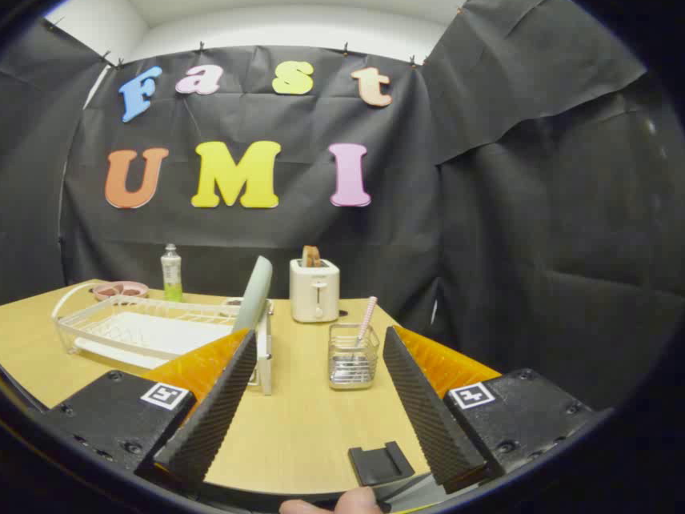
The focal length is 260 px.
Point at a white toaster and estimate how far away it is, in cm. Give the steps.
Position in the image: (314, 290)
Opposite edges: (289, 291), (338, 291)
Size in pixels = 338 - 289 = 49 px
True size ≈ 12.7 cm
Depth = focal length · true size / size in pixels = 260 · 12.7 / 49 = 67.4 cm
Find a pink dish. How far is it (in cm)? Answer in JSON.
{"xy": [119, 289], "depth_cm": 66.2}
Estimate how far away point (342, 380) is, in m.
0.326
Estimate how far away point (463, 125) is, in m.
0.813
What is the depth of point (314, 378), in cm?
34.3
